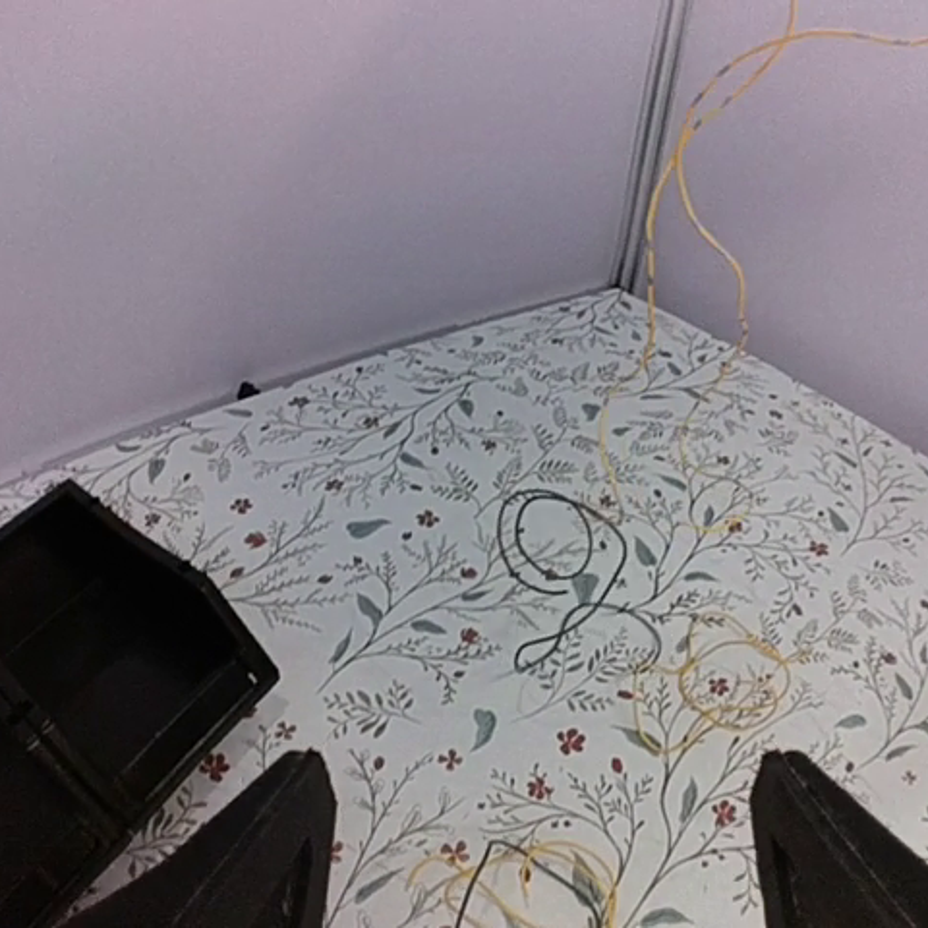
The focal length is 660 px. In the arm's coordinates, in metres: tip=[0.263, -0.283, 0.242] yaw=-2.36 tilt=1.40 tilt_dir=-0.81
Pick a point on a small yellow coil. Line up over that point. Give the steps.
Small yellow coil: at (729, 679)
Spot straight below the gripper: below the image
Gap right in the image ≈ 0.154 m
Gap up in the image ≈ 0.194 m
Image right, in the arm's axes = (cos(yaw), sin(yaw)) = (cos(-2.36), sin(-2.36)) = (-0.710, -0.704)
Image up, in the arm's axes = (-sin(yaw), cos(yaw)) = (0.704, -0.710)
Move = gap right · image right + gap up · image up = 0.154 · (-0.710, -0.704) + 0.194 · (0.704, -0.710) = (0.027, -0.246) m
Goal = tip + move = (0.263, -0.283) + (0.027, -0.246) = (0.290, -0.529) m
Distance to move = √(0.027² + (-0.246)²) = 0.247 m
Already lined up (within 0.02 m)? 0.247 ≥ 0.02, so no
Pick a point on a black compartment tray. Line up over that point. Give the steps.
Black compartment tray: at (74, 658)
Spot straight below the gripper: below the image
Gap right in the image ≈ -0.257 m
Gap up in the image ≈ 0.143 m
Image right, in the arm's axes = (cos(yaw), sin(yaw)) = (cos(-2.36), sin(-2.36)) = (-0.710, -0.704)
Image up, in the arm's axes = (-sin(yaw), cos(yaw)) = (0.704, -0.710)
Move = gap right · image right + gap up · image up = -0.257 · (-0.710, -0.704) + 0.143 · (0.704, -0.710) = (0.283, 0.079) m
Goal = tip + move = (0.263, -0.283) + (0.283, 0.079) = (0.546, -0.204) m
Distance to move = √(0.283² + 0.079²) = 0.294 m
Already lined up (within 0.02 m)? 0.294 ≥ 0.02, so no
